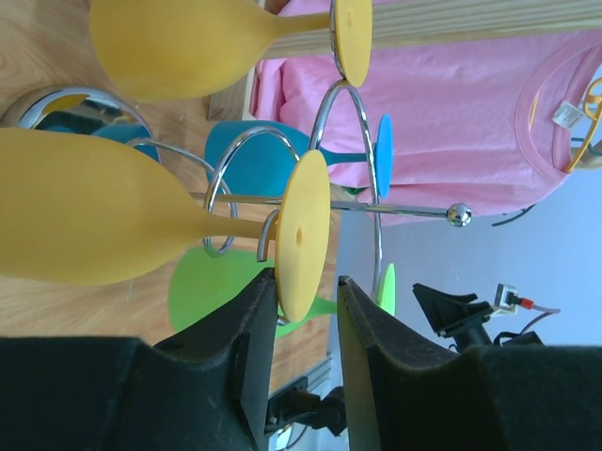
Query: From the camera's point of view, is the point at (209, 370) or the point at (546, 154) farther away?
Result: The point at (546, 154)
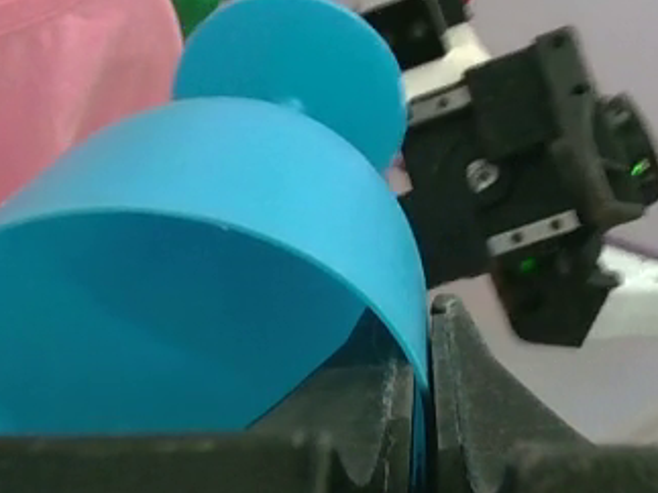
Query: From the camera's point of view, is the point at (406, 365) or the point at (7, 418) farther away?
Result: The point at (7, 418)
